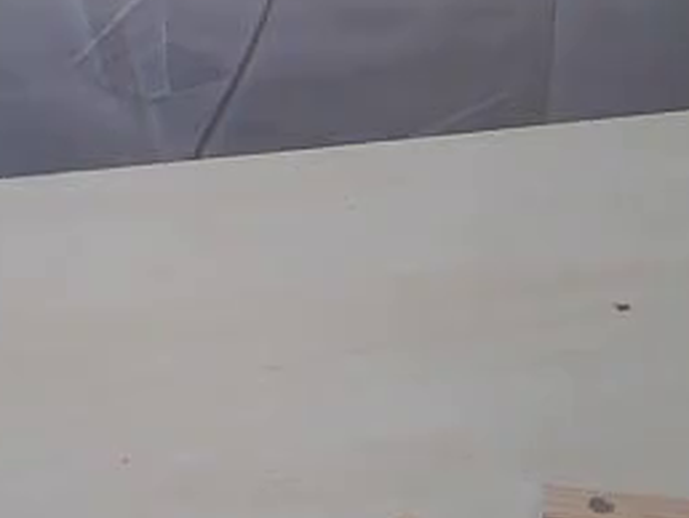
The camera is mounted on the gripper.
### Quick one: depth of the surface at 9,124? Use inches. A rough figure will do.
32 in

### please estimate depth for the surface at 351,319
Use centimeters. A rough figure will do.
55 cm

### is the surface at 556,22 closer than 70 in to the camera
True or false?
True

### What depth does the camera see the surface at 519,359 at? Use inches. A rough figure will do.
21 in

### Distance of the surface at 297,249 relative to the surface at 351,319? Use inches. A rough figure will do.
3 in

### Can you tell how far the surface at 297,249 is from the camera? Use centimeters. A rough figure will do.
61 cm

